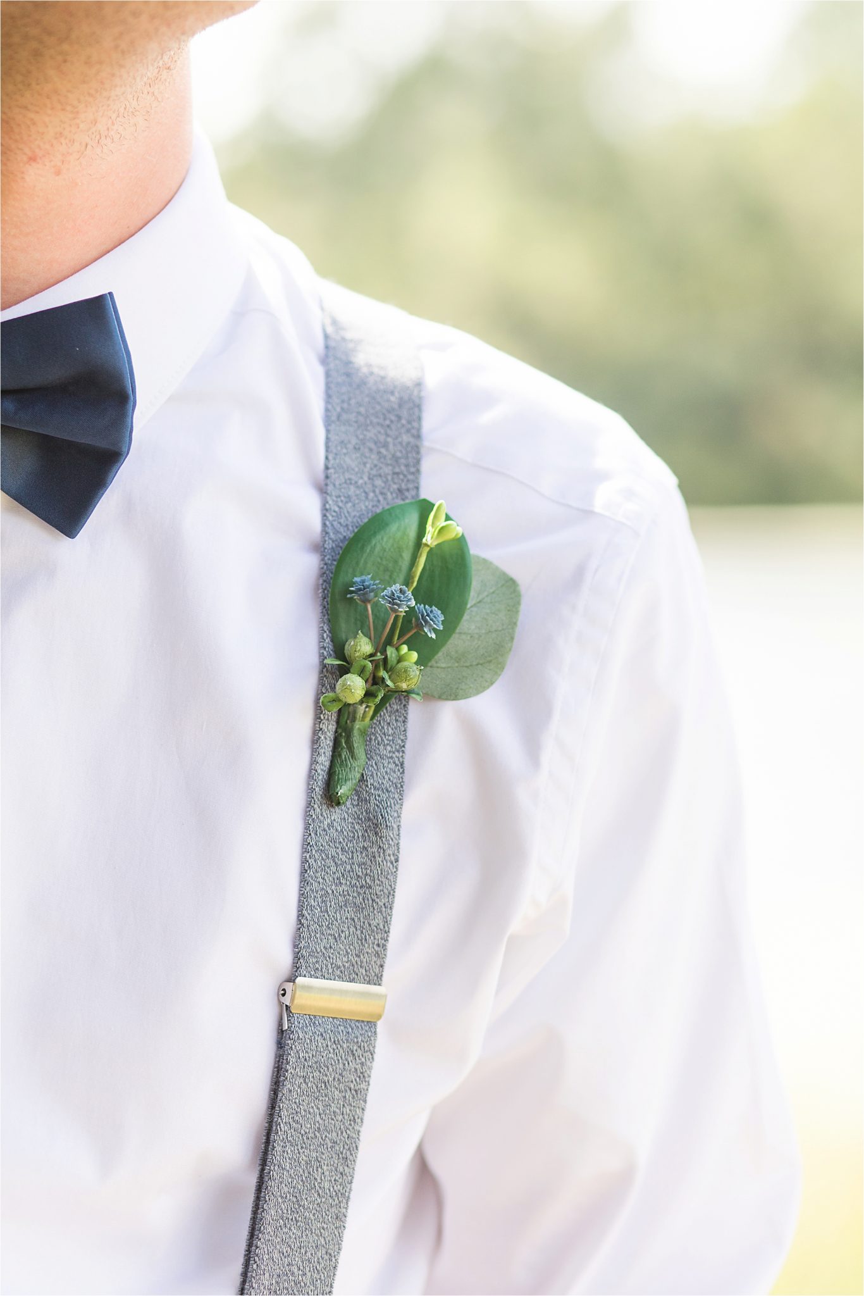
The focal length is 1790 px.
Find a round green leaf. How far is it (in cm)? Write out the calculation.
Location: (477, 638)
Edge pixels: (448, 700), (505, 572)
Span in pixels = sqrt((505 - 448)**2 + (700 - 572)**2) = 140 px
Physical span ~ 4.8 cm
Distance from the camera = focal length * physical span / span in pixels = 1790 * 4.8 / 140 = 61.4 cm
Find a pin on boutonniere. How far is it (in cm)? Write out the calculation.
Location: (410, 624)
Edge pixels: (334, 802), (453, 523)
Span in pixels = sqrt((453 - 334)**2 + (802 - 523)**2) = 303 px
Physical span ~ 10.3 cm
Distance from the camera = focal length * physical span / span in pixels = 1790 * 10.3 / 303 = 60.8 cm
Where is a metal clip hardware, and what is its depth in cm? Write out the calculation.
Location: (332, 1000)
Edge pixels: (279, 996), (385, 1002)
Span in pixels = sqrt((385 - 279)**2 + (1002 - 996)**2) = 106 px
Physical span ~ 3.5 cm
Distance from the camera = focal length * physical span / span in pixels = 1790 * 3.5 / 106 = 59.1 cm
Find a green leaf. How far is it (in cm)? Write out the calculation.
Location: (395, 567)
Edge pixels: (336, 564), (470, 585)
Span in pixels = sqrt((470 - 336)**2 + (585 - 564)**2) = 136 px
Physical span ~ 4.6 cm
Distance from the camera = focal length * physical span / span in pixels = 1790 * 4.6 / 136 = 60.5 cm
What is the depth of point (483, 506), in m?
0.645
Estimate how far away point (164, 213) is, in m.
0.636
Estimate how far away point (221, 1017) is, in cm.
59.0
